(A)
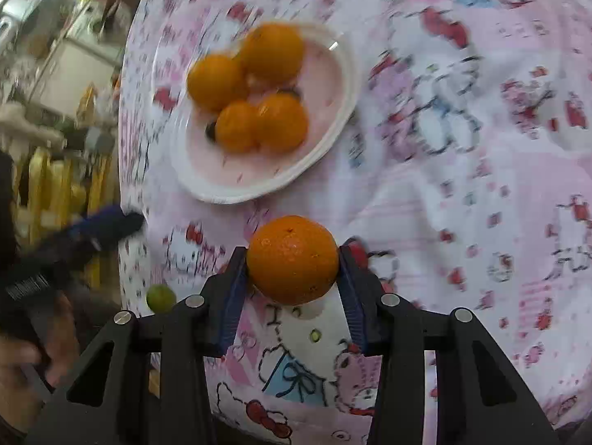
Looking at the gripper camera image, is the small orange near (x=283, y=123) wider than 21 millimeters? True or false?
True

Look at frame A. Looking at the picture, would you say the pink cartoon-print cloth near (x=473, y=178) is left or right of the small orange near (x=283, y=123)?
right

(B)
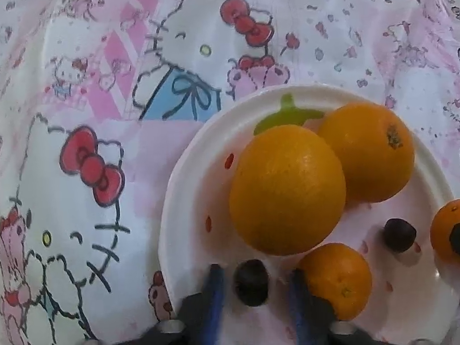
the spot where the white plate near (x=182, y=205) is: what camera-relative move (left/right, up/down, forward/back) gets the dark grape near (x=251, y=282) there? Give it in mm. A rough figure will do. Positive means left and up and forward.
(+34, +34, +15)

